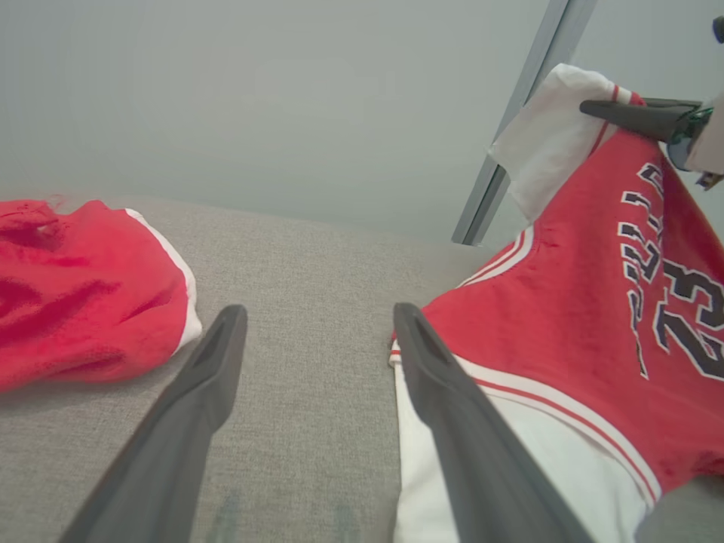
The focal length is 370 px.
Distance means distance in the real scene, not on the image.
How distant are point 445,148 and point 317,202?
23.9 centimetres

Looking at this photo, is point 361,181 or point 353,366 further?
point 361,181

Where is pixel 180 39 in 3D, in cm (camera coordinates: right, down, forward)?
(-25.8, -33.2, 51.2)

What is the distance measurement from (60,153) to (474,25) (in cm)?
67.6

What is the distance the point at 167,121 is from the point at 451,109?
456 mm

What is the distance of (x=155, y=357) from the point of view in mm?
168

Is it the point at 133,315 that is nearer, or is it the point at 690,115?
the point at 133,315

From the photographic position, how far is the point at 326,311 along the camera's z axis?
259 mm

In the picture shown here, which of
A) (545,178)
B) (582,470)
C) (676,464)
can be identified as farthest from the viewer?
(545,178)

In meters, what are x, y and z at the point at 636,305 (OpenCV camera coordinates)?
(0.167, 0.021, 0.238)

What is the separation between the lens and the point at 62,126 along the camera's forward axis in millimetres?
538

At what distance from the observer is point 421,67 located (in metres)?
0.59

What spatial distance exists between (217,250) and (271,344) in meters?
0.12

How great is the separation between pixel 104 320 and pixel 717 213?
1.07m

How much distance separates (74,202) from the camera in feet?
1.10

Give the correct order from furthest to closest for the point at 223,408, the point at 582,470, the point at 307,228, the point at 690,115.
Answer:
the point at 307,228 → the point at 690,115 → the point at 582,470 → the point at 223,408

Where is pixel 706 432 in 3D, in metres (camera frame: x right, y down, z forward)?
(0.195, 0.091, 0.214)

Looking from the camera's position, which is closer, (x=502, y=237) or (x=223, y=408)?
(x=223, y=408)

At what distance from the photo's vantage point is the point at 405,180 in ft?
2.23

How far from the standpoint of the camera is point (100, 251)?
0.802 ft

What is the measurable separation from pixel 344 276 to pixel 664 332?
239 millimetres

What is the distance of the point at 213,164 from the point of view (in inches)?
24.06

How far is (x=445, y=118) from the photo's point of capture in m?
0.63
